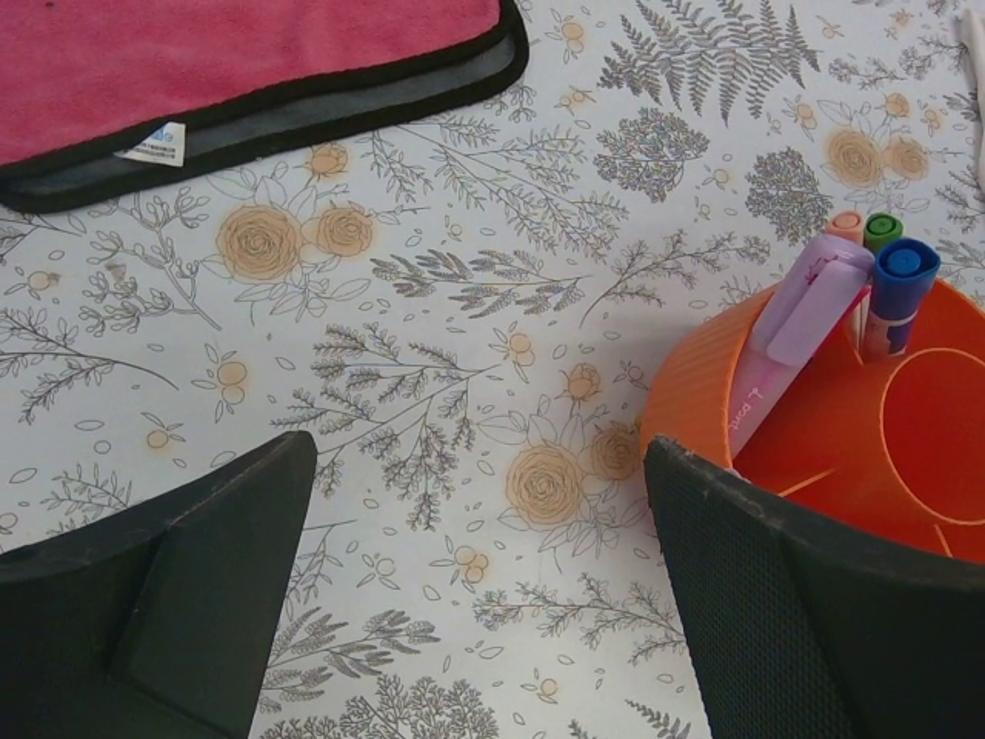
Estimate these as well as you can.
> Report the depth value at the lilac highlighter. In cm, please.
19.9
> Report the depth value at the blue-capped marker @ (908, 265). In cm, please.
18.5
> How wide does the blue-capped marker @ (908, 265) measure in cm?
1.7
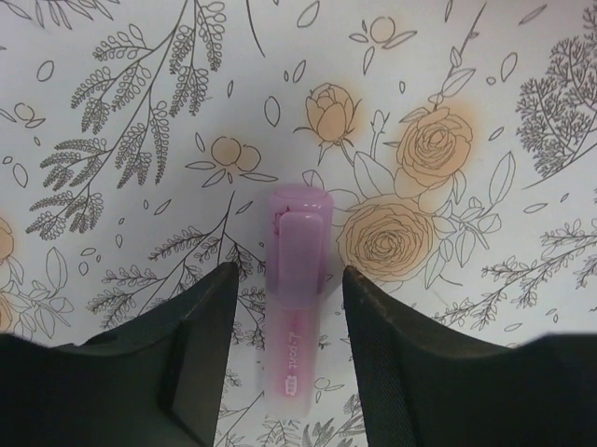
> Report the depth value at the pink highlighter. In cm, please.
12.2
> How wide does the pink highlighter measure in cm?
2.1
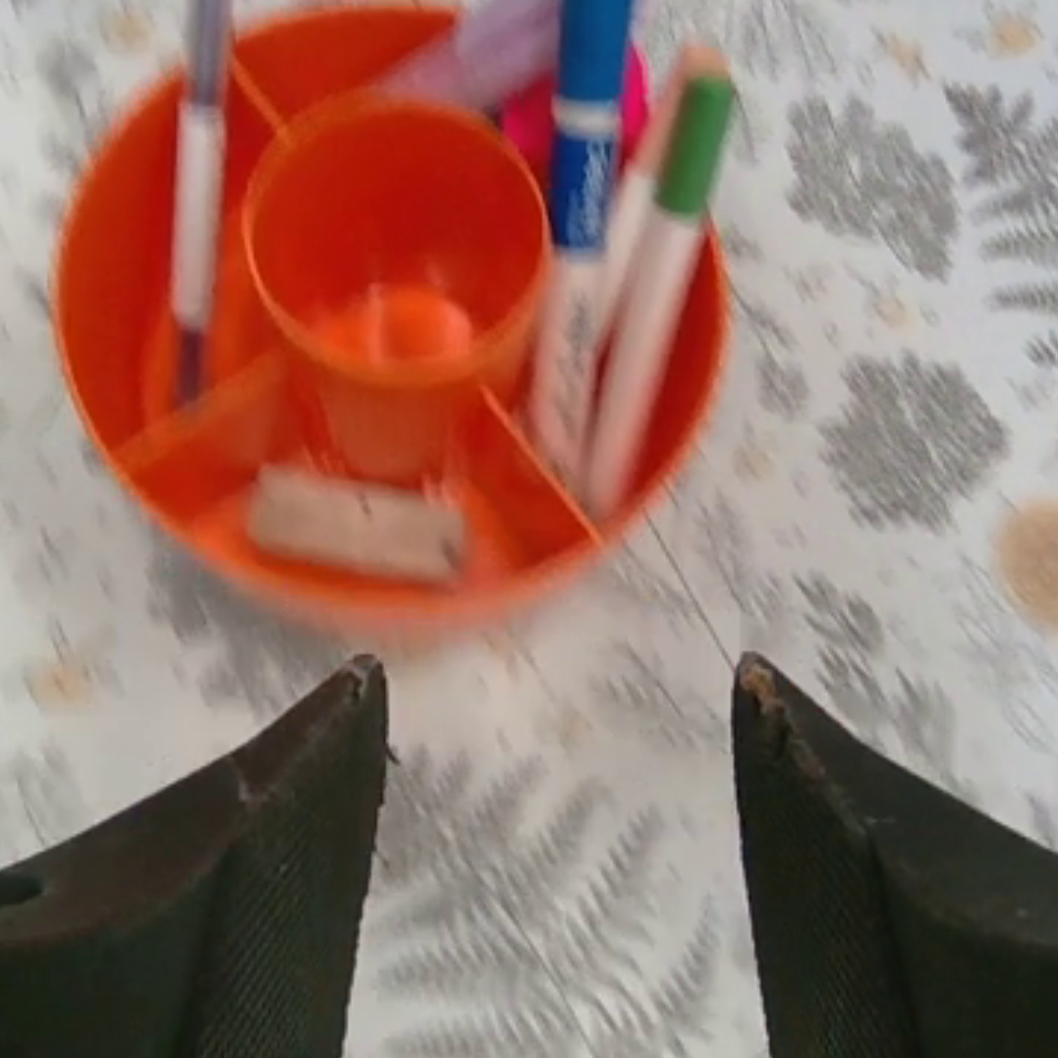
> Report the depth value at the green-capped marker @ (694, 163). In cm, please.
25.8
> How wide does the central cup measure in cm?
6.0
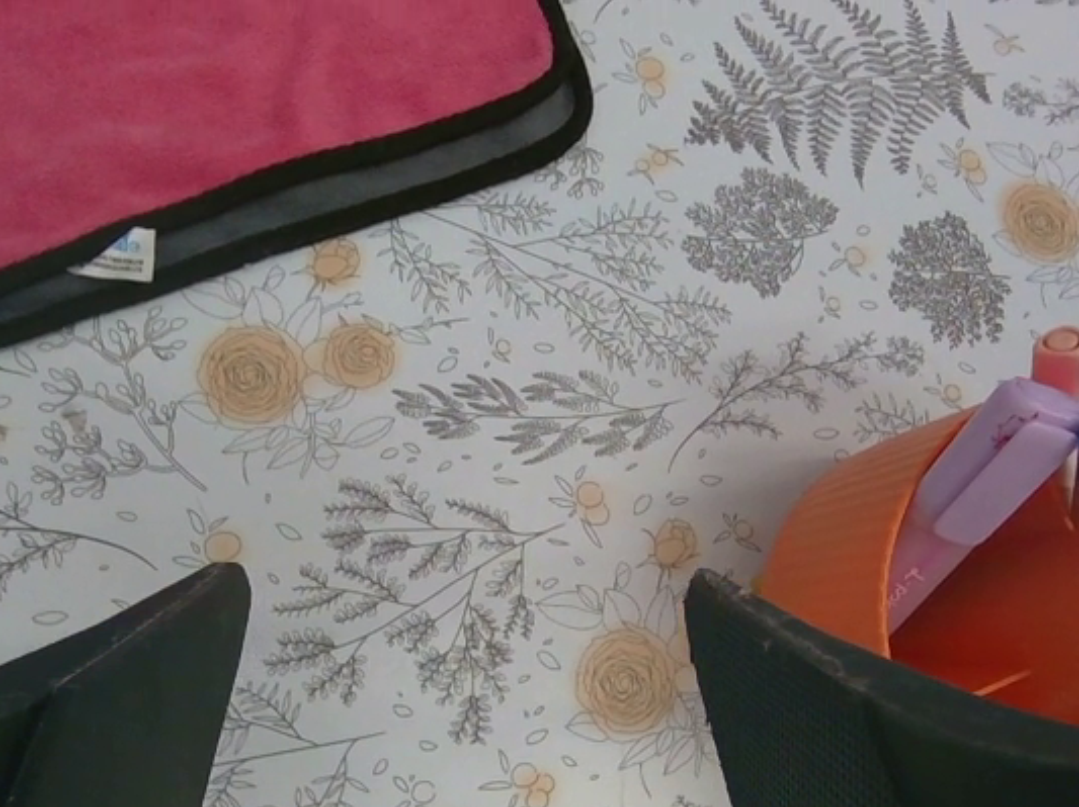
> Report the depth value at the lilac highlighter. In cm, please.
19.3
> How wide does the lilac highlighter measure in cm?
2.4
